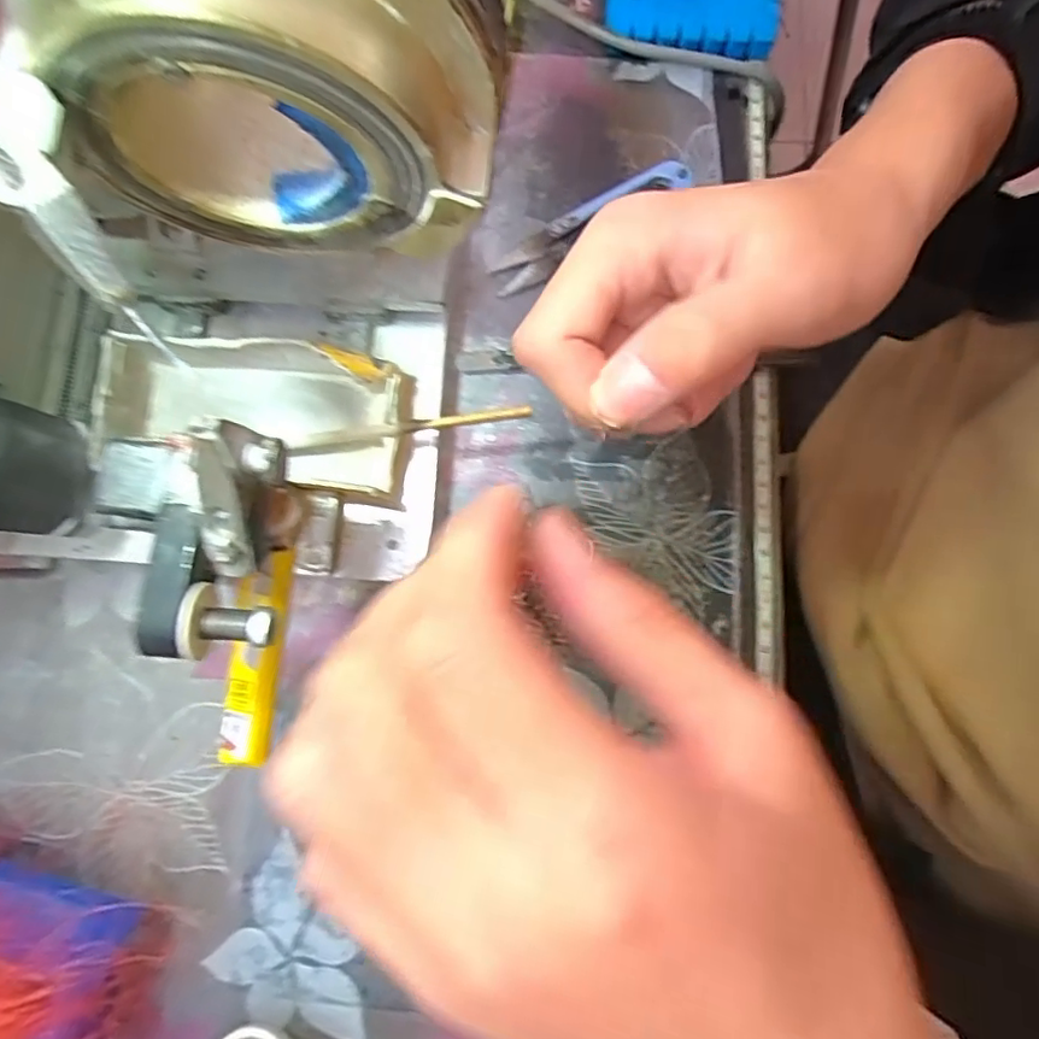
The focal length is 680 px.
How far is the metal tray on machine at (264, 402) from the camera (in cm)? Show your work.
Opposite edges: (94, 392), (408, 449)
True size ≈ 12.8 cm
Size in the image = √((408 - 94)² + (449 - 392)²) = 319 px
Depth = focal length × true size / size in the image = 680 × 12.8 / 319 = 27.3 cm
